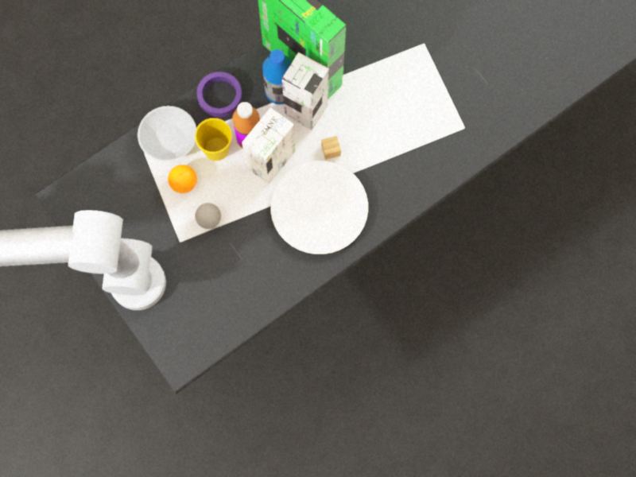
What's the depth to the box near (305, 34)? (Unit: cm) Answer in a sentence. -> I'd estimate 227 cm.
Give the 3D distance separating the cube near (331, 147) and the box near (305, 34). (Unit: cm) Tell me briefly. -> approx 28 cm
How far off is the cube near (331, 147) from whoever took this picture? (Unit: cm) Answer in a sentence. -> That's 244 cm.
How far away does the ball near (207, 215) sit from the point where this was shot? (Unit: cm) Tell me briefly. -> 237 cm or so.
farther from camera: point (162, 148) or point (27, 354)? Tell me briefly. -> Probably point (27, 354).
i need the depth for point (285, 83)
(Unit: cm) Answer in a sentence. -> The depth is 231 cm.
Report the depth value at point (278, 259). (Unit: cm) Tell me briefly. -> 241 cm from the camera.
